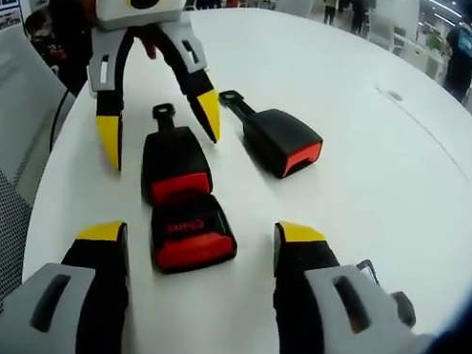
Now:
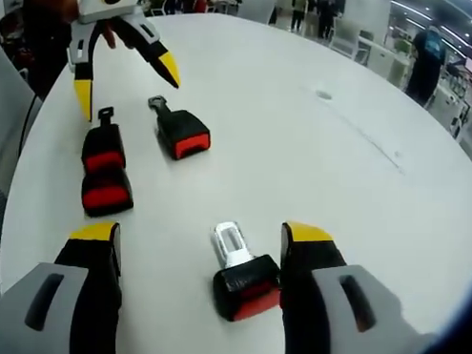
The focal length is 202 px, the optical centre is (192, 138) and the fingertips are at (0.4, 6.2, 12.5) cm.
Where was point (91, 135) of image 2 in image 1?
[149, 142]
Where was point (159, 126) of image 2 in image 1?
[246, 129]
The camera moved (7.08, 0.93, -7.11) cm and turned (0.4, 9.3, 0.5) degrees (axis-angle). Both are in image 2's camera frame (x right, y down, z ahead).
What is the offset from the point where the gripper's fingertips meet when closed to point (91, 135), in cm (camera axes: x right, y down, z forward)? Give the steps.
Same point in image 1: (149, 142)
Lens distortion: too large to triangulate
Estimated depth ≈ 24.3 cm
Right of the camera ≈ -13.3 cm
Down from the camera ≈ -0.4 cm
Offset = (right, down, depth) - fingertips = (-13.3, -0.4, 24.3) - (0.4, 6.2, 12.5) = (-13.7, -6.6, 11.8) cm
Is that point where the fingertips would close? no
